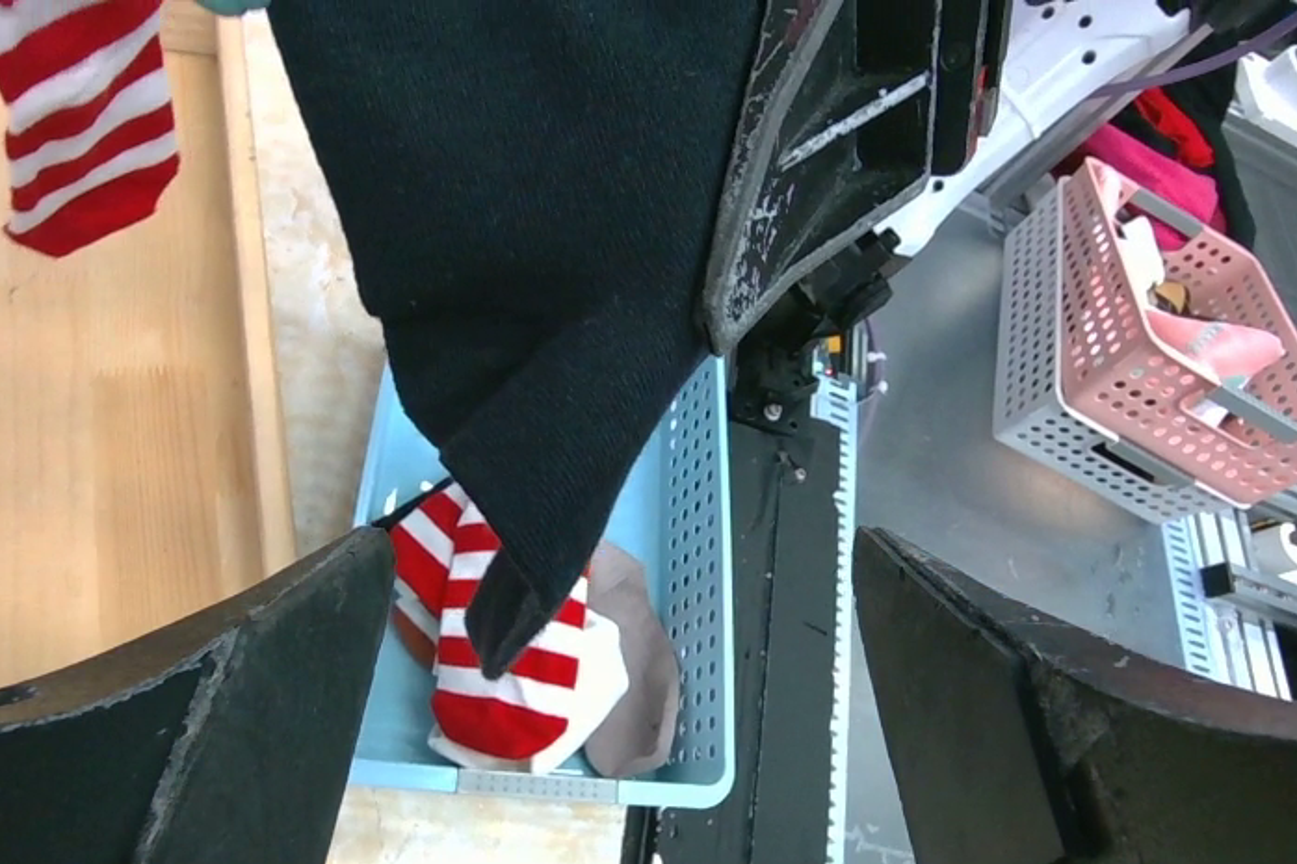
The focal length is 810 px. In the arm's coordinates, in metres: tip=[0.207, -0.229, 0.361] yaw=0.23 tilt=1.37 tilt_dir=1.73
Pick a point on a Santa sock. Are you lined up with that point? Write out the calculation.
Santa sock: at (504, 714)
Where the gripper would land if lowered straight down: (420, 759)
Error right in the image: about 0.033 m
Error up in the image: about 0.016 m
Image right, in the arm's axes = (cos(yaw), sin(yaw)) = (cos(0.23), sin(0.23)) = (0.974, 0.228)
Image up, in the arm's axes = (-sin(yaw), cos(yaw)) = (-0.228, 0.974)
Move = error right * image right + error up * image up = 0.033 * (0.974, 0.228) + 0.016 * (-0.228, 0.974) = (0.028, 0.023) m
Target = tip + move = (0.207, -0.229) + (0.028, 0.023) = (0.235, -0.206) m
Distance to move = sqrt(0.028^2 + 0.023^2) = 0.036 m
Lined up (within 0.02 m)? 0.036 >= 0.02, so no
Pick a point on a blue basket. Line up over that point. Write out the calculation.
Blue basket: at (668, 528)
Where the gripper would land if lowered straight down: (420, 759)
Error right in the image: about 0.146 m
Error up in the image: about 0.152 m
Image right, in the arm's axes = (cos(yaw), sin(yaw)) = (cos(0.23), sin(0.23)) = (0.974, 0.228)
Image up, in the arm's axes = (-sin(yaw), cos(yaw)) = (-0.228, 0.974)
Move = error right * image right + error up * image up = 0.146 * (0.974, 0.228) + 0.152 * (-0.228, 0.974) = (0.108, 0.181) m
Target = tip + move = (0.207, -0.229) + (0.108, 0.181) = (0.315, -0.048) m
Distance to move = sqrt(0.108^2 + 0.181^2) = 0.211 m
Already lined up (within 0.02 m)? 0.211 >= 0.02, so no
